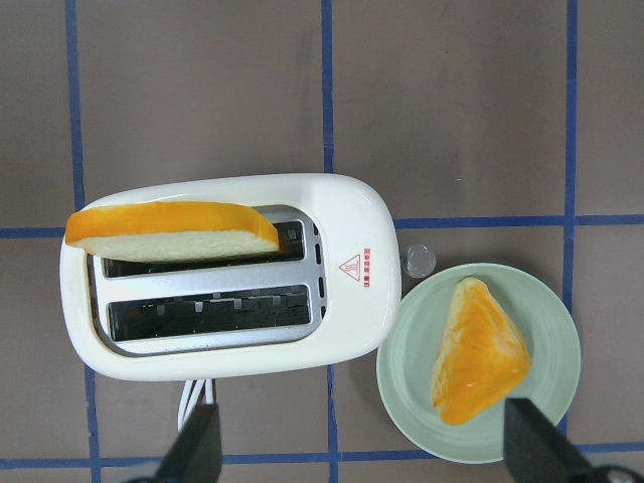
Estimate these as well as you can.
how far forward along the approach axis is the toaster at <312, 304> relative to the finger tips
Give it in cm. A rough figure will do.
14
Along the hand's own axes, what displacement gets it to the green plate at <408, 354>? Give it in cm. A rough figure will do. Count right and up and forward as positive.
[+7, -9, +30]
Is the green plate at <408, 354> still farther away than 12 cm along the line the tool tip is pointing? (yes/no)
yes
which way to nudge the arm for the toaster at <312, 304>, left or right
left
